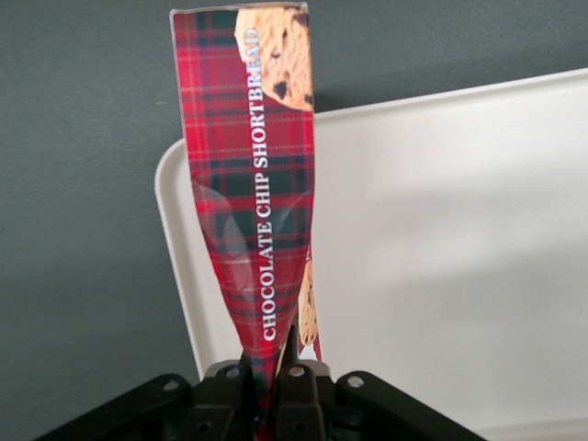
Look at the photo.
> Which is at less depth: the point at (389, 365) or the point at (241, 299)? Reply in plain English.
The nearer one is the point at (241, 299).
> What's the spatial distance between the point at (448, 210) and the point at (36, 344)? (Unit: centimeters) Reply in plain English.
It comes to 32.4cm.
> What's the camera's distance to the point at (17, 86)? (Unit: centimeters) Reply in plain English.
Its depth is about 23.5cm.
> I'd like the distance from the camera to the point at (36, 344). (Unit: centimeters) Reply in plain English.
Estimated at 27.5cm.
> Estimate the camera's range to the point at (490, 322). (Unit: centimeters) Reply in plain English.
Depth: 25.5cm.
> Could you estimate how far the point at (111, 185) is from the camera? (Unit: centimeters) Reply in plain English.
I'd say 24.7cm.
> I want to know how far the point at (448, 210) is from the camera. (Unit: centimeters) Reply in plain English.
The camera is 24.0cm from the point at (448, 210).
